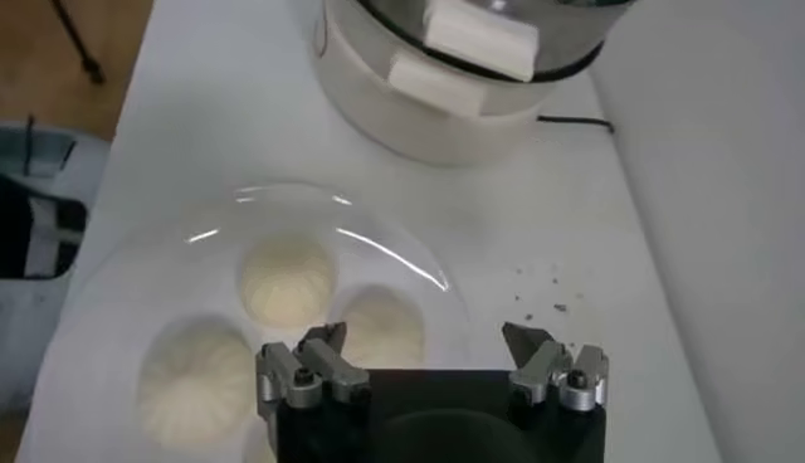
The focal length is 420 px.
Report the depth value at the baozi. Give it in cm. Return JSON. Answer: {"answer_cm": 36.6}
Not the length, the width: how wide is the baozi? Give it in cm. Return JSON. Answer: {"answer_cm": 7.9}
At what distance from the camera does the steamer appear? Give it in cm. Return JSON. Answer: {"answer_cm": 32.5}
